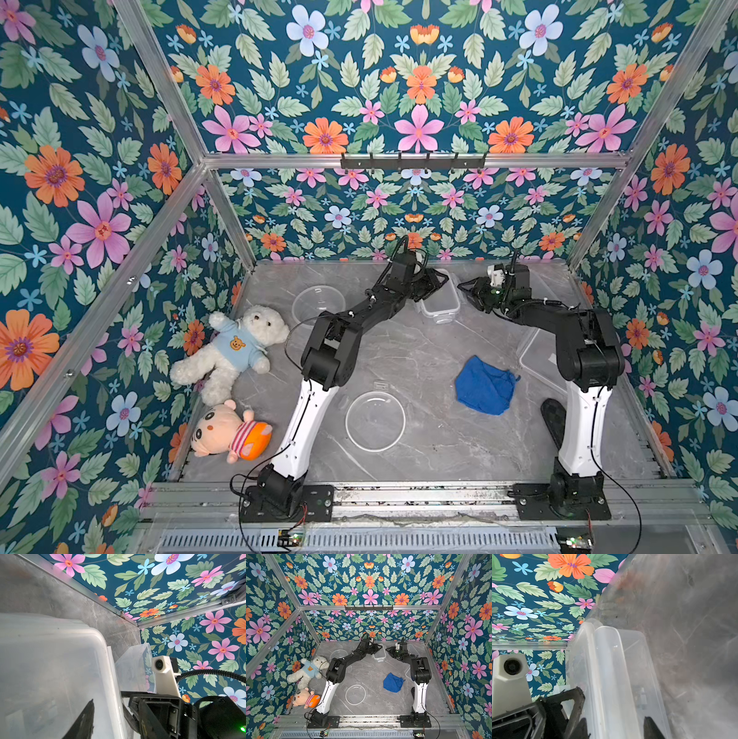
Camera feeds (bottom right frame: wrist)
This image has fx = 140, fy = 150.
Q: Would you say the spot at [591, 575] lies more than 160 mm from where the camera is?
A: Yes.
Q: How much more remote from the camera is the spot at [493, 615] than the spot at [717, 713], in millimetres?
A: 300 mm farther.
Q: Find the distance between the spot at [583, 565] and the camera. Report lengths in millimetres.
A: Estimated at 254 mm.
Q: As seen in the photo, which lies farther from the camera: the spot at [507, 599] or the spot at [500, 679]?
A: The spot at [507, 599] lies farther out.
